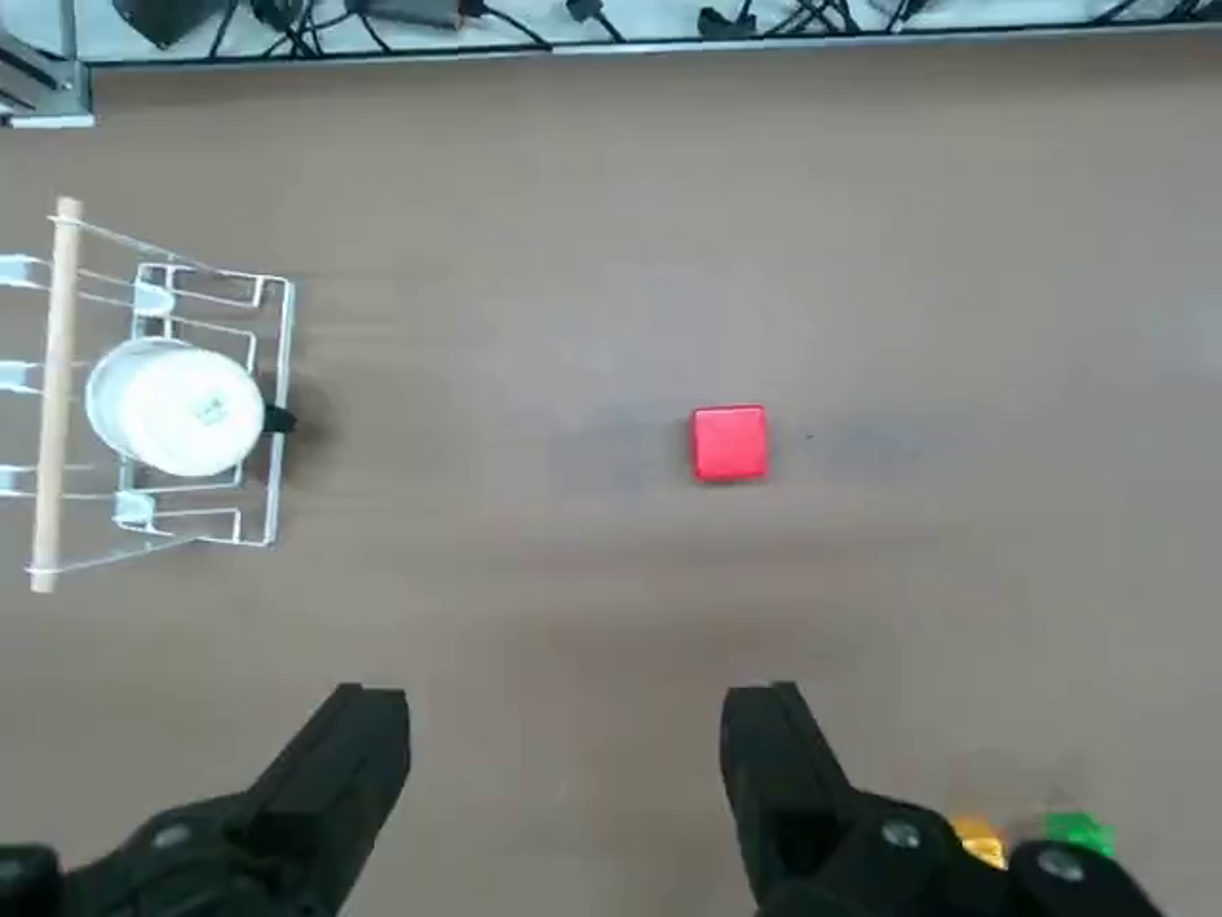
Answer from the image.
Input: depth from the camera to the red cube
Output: 51.6 cm.
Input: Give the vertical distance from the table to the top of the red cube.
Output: 10.3 cm.
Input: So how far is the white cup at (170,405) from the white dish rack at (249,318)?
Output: 16.5 cm.
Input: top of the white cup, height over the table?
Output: 15.8 cm.
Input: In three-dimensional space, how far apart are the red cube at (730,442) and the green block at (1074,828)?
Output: 44.4 cm.
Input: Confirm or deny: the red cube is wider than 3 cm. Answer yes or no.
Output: Yes.
